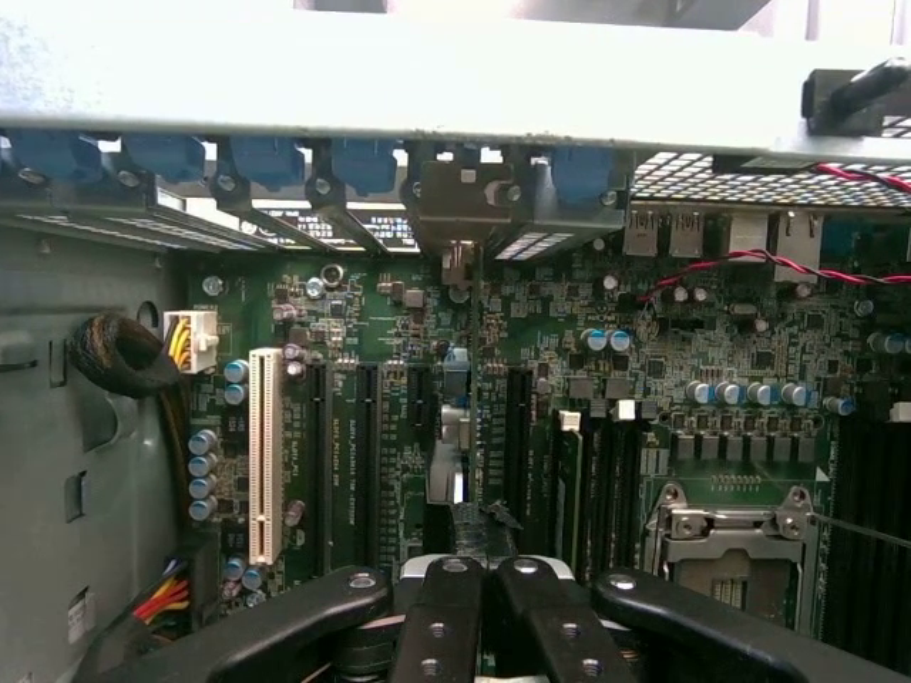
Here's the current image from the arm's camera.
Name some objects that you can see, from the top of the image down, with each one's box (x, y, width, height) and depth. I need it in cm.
1. blue plastic latch: [7, 129, 95, 55]; 10.7 cm
2. blue plastic latch: [122, 134, 83, 48]; 10.8 cm
3. blue plastic latch: [231, 137, 74, 54]; 10.7 cm
4. blue plastic latch: [332, 138, 65, 58]; 10.8 cm
5. blue plastic latch: [551, 147, 63, 58]; 10.9 cm
6. green motherboard: [189, 243, 679, 390]; 22.6 cm
7. white power connector: [164, 310, 55, 64]; 21.1 cm
8. black cable bundle: [70, 312, 111, 86]; 16.8 cm
9. blue capacitor: [606, 330, 26, 23]; 22.7 cm
10. white PCI slot: [248, 349, 34, 216]; 21.8 cm
11. blue capacitor: [223, 359, 26, 25]; 22.5 cm
12. black RAM slot: [354, 363, 27, 203]; 23.0 cm
13. black RAM slot: [305, 363, 28, 212]; 22.8 cm
14. black RAM slot: [504, 367, 28, 158]; 23.2 cm
15. blue capacitor: [223, 384, 25, 22]; 22.4 cm
16. blue capacitor: [188, 474, 28, 25]; 22.5 cm
17. blue capacitor: [188, 497, 28, 25]; 22.6 cm
18. blue capacitor: [222, 556, 24, 26]; 23.0 cm
19. blue capacitor: [241, 566, 24, 25]; 23.0 cm

